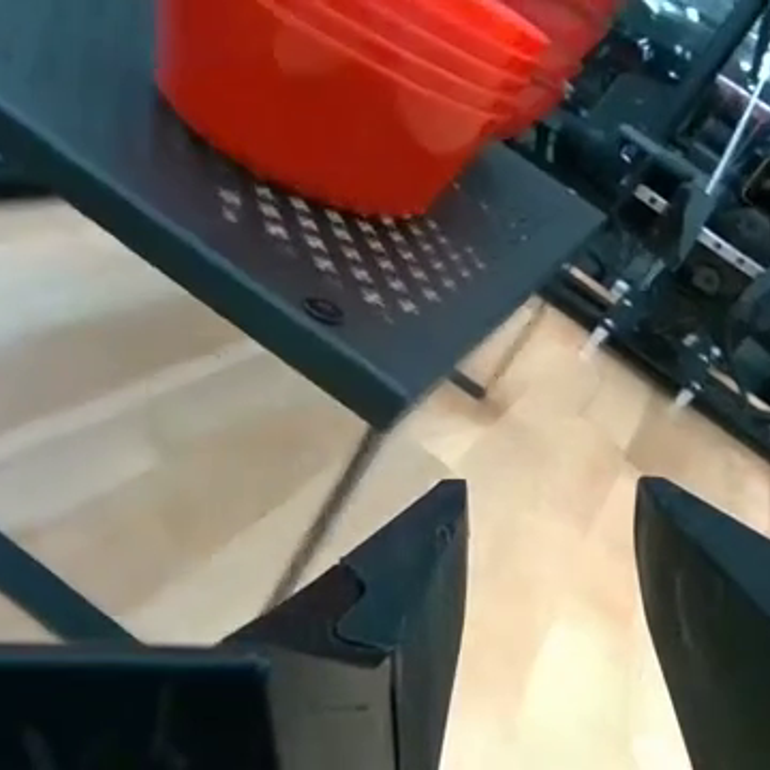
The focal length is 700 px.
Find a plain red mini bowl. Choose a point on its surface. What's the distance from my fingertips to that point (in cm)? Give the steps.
Where the fingertips would meet: pixel (532, 513), depth ≈ 11.0 cm
Plain red mini bowl: pixel (326, 118), depth ≈ 19.2 cm
Forward = object depth - fingertip depth = 19.2 - 11.0 = 8.2 cm
Right of the fingertips ≈ -5.0 cm
Down from the fingertips ≈ -9.5 cm
Straight-line distance = sqrt(forward^2 + right^2 + down^2) = sqrt(8.2^2 + (-5.0)^2 + (-9.5)^2) = 13.5 cm
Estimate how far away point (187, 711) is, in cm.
3.5
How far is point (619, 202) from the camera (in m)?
0.55
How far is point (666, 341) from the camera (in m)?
0.71
